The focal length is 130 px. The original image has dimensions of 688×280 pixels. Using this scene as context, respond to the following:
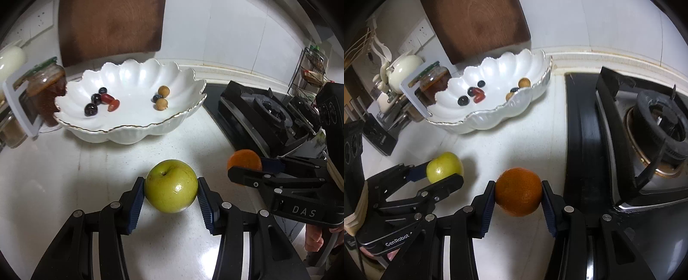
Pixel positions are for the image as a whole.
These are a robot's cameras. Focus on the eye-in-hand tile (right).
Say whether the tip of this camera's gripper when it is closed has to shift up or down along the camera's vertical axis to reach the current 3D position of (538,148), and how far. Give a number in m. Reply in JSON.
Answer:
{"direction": "up", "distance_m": 0.036}

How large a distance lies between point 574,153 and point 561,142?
2.7 cm

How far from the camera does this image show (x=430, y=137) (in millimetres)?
296

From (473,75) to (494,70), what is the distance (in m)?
0.063

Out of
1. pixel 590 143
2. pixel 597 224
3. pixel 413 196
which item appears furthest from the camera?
pixel 413 196

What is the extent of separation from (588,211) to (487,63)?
1.338 feet

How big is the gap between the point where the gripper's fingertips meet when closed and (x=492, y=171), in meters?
0.065

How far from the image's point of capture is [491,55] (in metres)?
0.324

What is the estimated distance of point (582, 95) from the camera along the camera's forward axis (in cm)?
21.1

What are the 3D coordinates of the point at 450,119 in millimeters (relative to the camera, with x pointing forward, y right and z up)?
(258, -147, 62)

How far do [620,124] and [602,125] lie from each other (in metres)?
0.055

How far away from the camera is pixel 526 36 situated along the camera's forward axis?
0.232 meters

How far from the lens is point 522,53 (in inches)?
10.98

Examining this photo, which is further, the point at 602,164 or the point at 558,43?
the point at 558,43

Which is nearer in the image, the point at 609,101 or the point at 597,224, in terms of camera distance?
the point at 597,224

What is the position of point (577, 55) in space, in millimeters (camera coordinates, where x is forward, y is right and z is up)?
(257, 154, 241)

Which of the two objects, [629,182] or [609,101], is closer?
[629,182]

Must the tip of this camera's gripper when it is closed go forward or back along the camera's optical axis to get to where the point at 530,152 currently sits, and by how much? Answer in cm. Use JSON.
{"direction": "forward", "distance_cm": 5.2}

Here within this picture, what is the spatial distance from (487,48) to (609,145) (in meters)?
0.362

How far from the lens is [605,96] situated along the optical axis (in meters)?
0.144

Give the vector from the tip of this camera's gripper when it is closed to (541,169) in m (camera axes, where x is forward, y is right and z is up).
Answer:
(0.032, 0.029, 0.010)

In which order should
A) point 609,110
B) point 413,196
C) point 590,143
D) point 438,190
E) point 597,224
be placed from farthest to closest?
1. point 413,196
2. point 590,143
3. point 609,110
4. point 438,190
5. point 597,224

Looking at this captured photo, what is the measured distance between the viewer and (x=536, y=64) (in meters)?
0.261

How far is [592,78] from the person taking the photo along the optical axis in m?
0.233

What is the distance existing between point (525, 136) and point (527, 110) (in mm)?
60

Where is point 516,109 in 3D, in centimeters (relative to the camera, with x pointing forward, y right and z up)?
(17.9, -0.1, 5.3)

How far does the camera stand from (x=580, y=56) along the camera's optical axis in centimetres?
25.6
